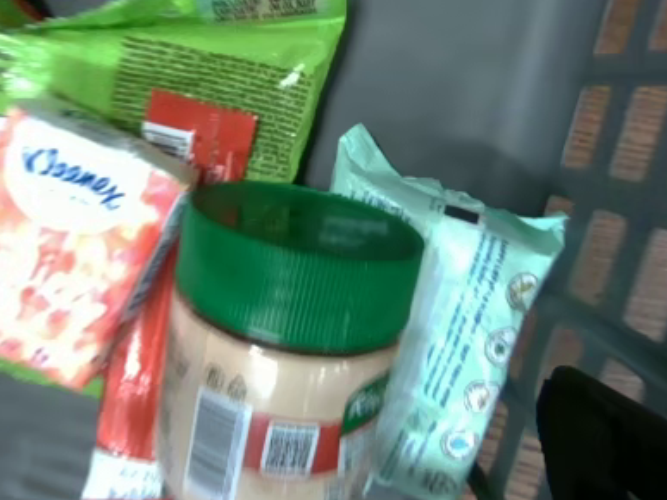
If something is placed just right of the green ribbed lid in the picture, is it on the side of the green ribbed lid that faces the pale green packet at (490, 256)?
=> yes
In a horizontally mirrored copy of this shot, the green ribbed lid sits on which side of the pale green packet at (490, 256), right or left?
=> right
